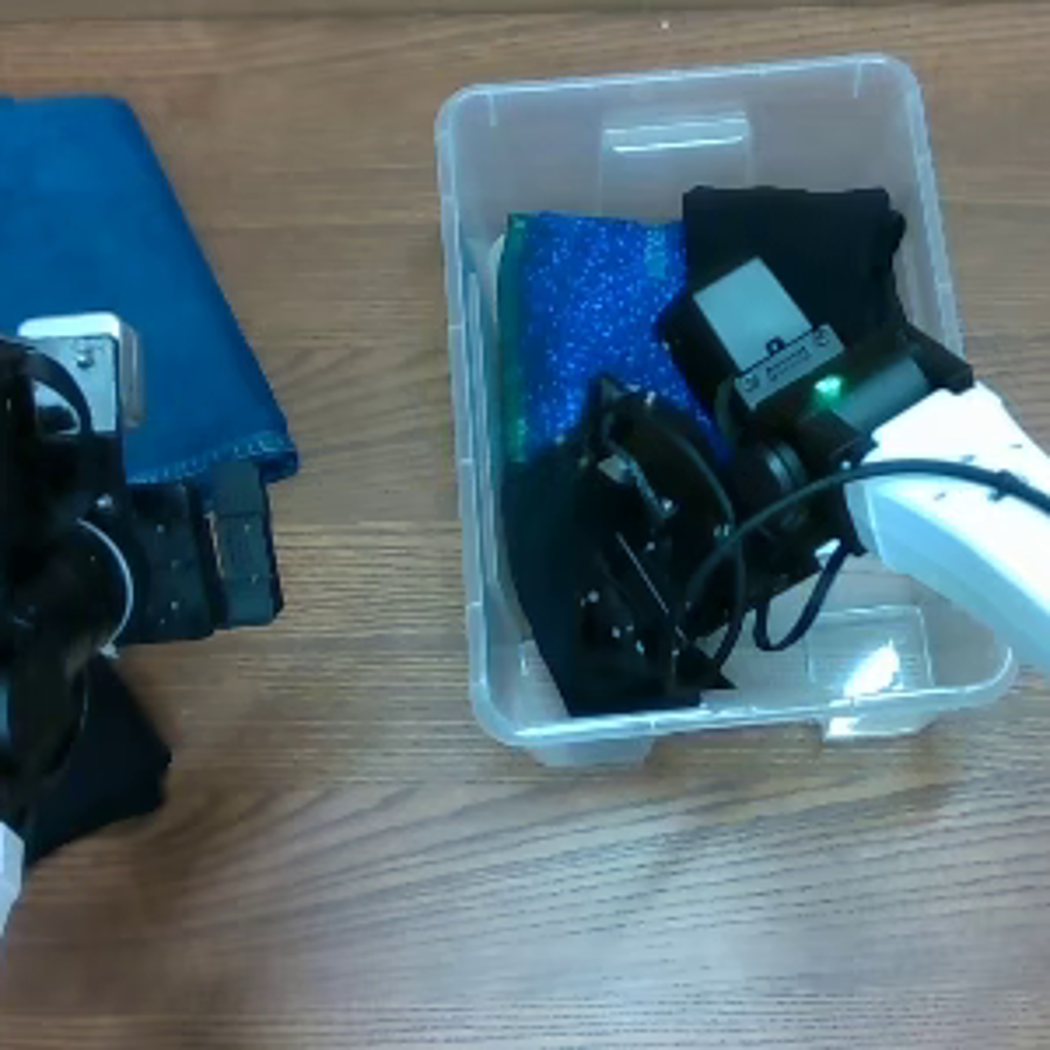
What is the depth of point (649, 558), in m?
0.746
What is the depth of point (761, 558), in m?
0.726
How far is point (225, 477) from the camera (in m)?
0.650
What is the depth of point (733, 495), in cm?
72.5
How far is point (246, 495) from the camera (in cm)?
65.2
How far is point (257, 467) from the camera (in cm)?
64.8
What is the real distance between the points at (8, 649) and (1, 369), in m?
0.098
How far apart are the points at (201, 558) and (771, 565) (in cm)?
25.3
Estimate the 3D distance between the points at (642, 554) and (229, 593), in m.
0.192
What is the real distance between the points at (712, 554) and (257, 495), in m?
0.210
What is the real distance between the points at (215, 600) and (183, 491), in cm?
4.6
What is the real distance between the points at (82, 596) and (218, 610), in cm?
7.8
